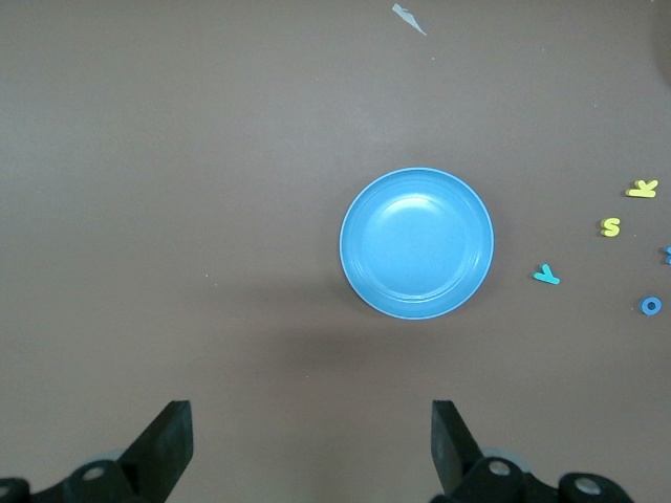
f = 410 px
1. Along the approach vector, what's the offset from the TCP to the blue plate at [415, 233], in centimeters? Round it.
38 cm.
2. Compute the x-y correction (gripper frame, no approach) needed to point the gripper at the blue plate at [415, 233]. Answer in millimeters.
Right: 112 mm and up: 59 mm.
